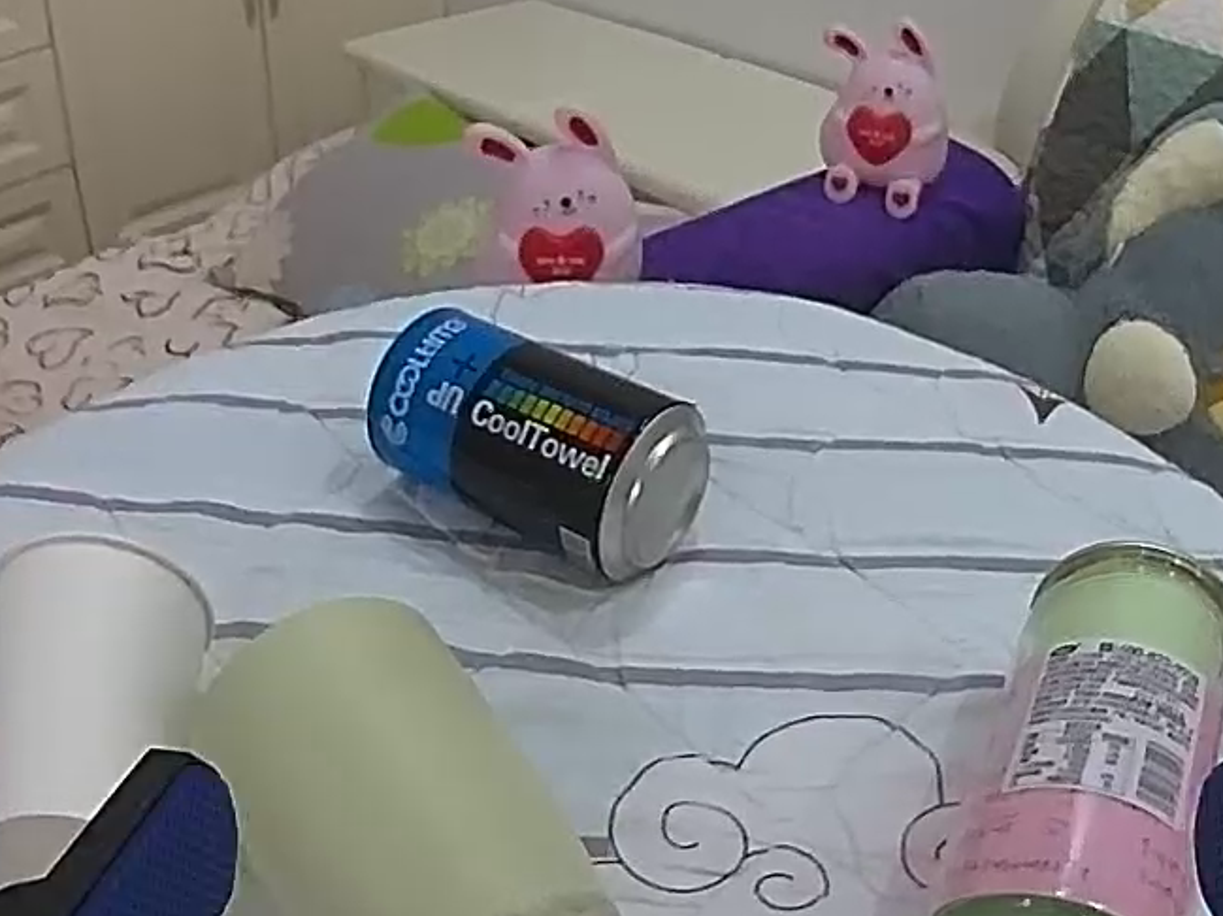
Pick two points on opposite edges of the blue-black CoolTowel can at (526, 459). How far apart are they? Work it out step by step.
Physical span ≈ 6.4 cm
Opposite edges: (494, 526), (575, 359)
Apparent span = √((575 - 494)² + (526 - 359)²) = 186 px
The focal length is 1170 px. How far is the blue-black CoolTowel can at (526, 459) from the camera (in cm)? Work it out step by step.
Depth = focal length × physical span / apparent span = 1170 × 6.4 / 186 = 40.3 cm
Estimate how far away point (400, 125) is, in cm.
143.7
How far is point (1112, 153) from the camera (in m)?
1.010
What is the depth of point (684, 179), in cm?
130.2
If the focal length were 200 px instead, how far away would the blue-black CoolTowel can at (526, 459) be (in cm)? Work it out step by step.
Depth = focal length × physical span / apparent span = 200 × 6.4 / 186 = 6.9 cm
